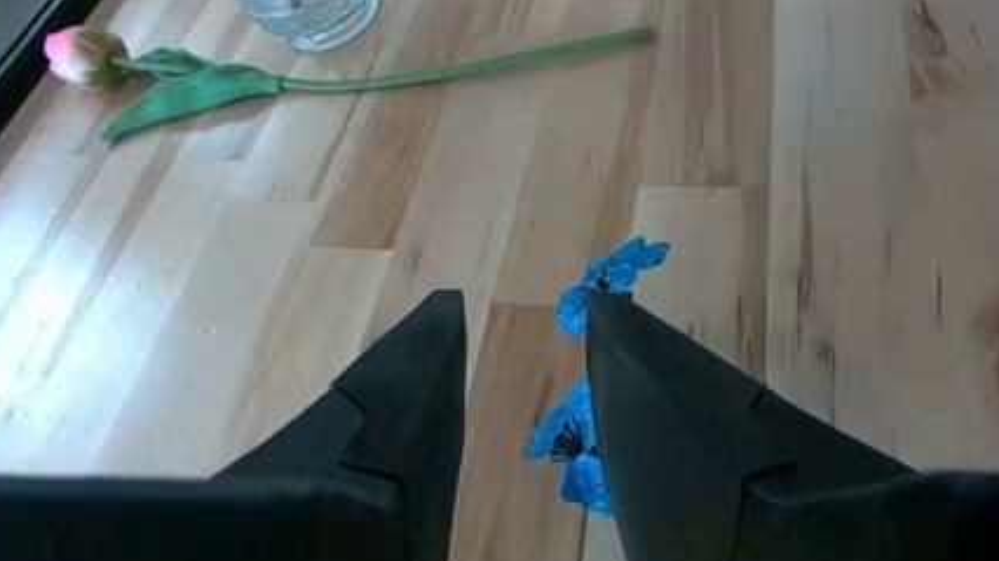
Input: How far does the TCP still need to travel forward to reach the level of the pink flower seen at (273, 76)?
Output: Around 27.1 centimeters to go.
Input: left or right for the pink flower seen at (273, 76)
Output: Looks like left.
